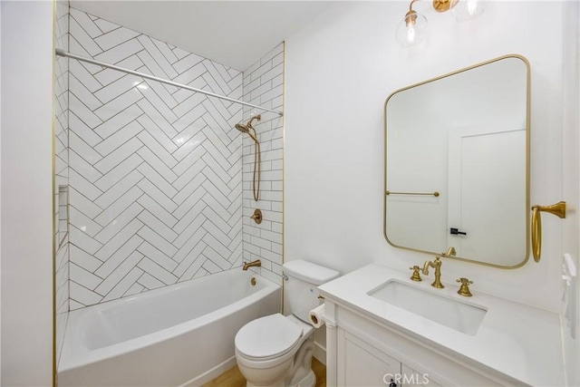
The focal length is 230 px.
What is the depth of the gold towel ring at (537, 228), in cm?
67.8
